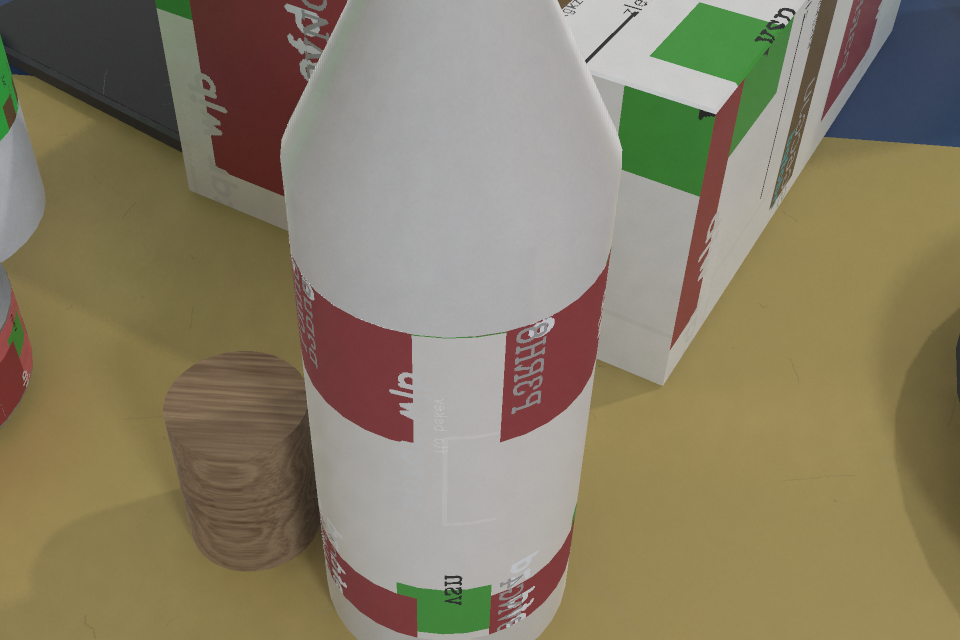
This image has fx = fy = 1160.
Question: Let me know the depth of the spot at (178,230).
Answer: 0.406 meters

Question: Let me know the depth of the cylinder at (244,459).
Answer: 0.274 meters

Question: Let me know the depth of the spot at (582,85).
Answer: 0.199 meters

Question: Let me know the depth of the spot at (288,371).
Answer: 0.293 meters

